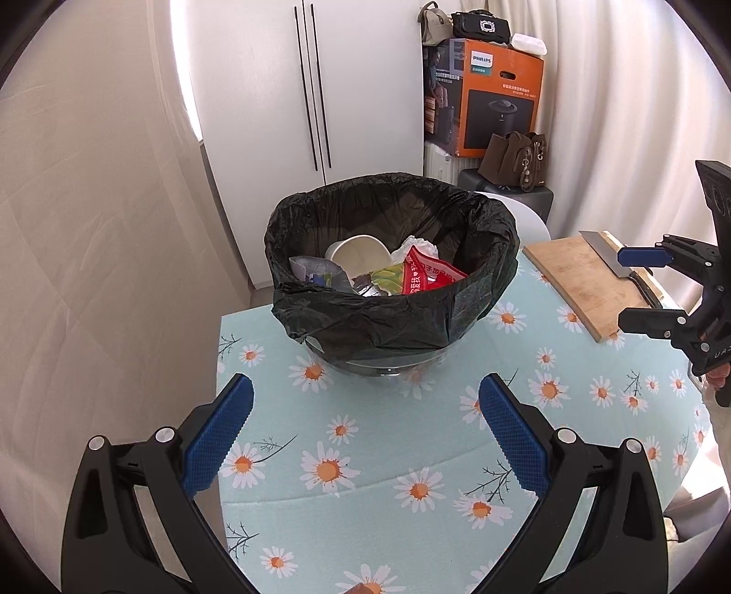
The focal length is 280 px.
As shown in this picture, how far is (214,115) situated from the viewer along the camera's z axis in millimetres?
865

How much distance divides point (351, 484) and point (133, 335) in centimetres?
48.0

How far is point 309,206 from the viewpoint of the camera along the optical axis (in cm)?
33.8

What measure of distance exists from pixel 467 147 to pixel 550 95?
1.672 ft

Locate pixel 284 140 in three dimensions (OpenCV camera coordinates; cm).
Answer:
(-34.8, -67.3, 104.4)

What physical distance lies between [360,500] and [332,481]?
0.04m

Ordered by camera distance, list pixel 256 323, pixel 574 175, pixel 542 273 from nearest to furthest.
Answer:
pixel 256 323
pixel 542 273
pixel 574 175

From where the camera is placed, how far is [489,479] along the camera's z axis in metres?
0.25

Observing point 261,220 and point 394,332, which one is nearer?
point 394,332

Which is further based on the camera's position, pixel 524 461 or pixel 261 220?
pixel 261 220

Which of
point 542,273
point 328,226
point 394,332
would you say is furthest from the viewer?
point 542,273

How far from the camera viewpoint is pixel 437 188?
335 millimetres

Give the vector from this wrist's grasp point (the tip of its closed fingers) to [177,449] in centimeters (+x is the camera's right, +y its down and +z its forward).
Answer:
(-5.5, 1.0, -7.0)

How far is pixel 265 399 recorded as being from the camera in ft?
1.11

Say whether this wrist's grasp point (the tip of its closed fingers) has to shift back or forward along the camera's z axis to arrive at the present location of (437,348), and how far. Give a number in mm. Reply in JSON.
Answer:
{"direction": "forward", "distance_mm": 116}

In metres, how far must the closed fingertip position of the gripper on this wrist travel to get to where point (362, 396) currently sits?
0.23

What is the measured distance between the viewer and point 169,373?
0.51m

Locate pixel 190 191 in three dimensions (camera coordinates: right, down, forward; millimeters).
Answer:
(-611, -369, 795)

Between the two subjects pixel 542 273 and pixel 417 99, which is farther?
pixel 417 99

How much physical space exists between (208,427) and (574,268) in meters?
0.61

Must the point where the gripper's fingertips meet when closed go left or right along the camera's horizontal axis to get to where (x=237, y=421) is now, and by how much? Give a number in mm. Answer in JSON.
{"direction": "left", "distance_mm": 48}

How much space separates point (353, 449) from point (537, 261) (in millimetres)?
469

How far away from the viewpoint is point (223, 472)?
26.3 cm

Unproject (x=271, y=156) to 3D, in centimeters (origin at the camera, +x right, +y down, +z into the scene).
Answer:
(-41.3, -61.7, 107.5)

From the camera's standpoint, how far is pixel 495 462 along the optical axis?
26.0cm

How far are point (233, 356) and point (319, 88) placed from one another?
42.81 inches

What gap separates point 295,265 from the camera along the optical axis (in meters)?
0.28
